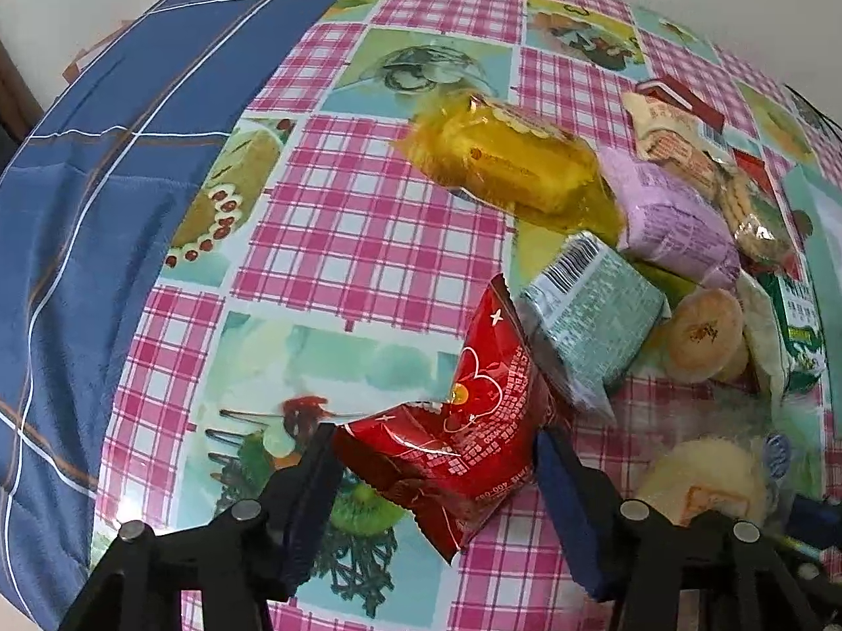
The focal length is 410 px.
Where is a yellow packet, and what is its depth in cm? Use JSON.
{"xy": [472, 142], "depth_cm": 16.2}
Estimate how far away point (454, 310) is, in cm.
17.7
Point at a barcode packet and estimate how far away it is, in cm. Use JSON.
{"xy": [589, 312], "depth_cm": 15.1}
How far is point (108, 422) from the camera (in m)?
0.143
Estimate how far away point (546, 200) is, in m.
0.170
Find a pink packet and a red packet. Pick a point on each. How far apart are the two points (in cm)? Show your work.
Pink packet: at (677, 231), depth ≈ 16.0 cm
Red packet: at (446, 460), depth ≈ 11.2 cm
Offset across the image ≈ 13.6 cm
Depth offset = 16.0 − 11.2 = 4.8 cm
Distance = √(offset across the image² + depth offset²) = √(13.6² + 4.8²) = 14.4 cm
